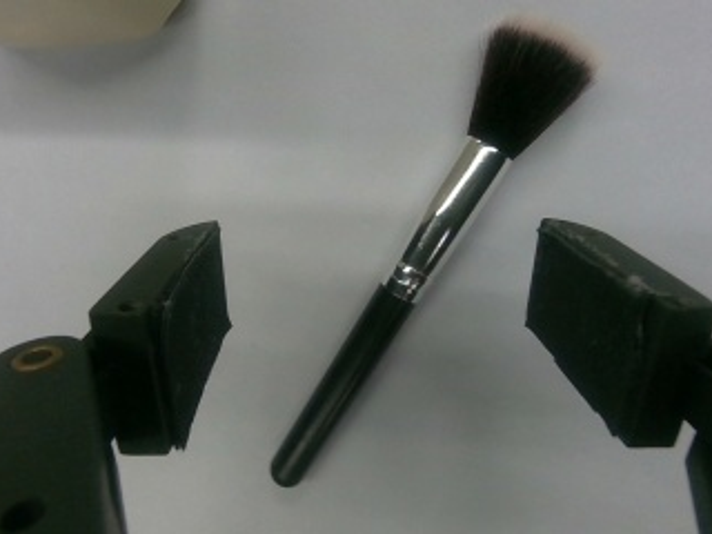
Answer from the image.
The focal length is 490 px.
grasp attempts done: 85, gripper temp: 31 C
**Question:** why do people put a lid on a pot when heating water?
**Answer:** The lid traps heat and steam, so the water boils sooner.

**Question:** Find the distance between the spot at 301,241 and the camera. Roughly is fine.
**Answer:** Around 6 inches.

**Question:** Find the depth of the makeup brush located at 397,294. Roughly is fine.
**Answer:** Around 5 inches.

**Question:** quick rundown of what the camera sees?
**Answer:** A brush with a black handle and a shiny metal collar lies diagonally on a plain pale surface. Dark gripper parts show at the left and right edges, and part of a beige object pokes in at the top left corner.

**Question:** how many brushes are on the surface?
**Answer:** Just one.

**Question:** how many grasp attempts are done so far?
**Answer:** 85 attempts

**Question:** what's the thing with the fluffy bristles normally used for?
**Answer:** It's normally used for putting on makeup such as powder or blush.

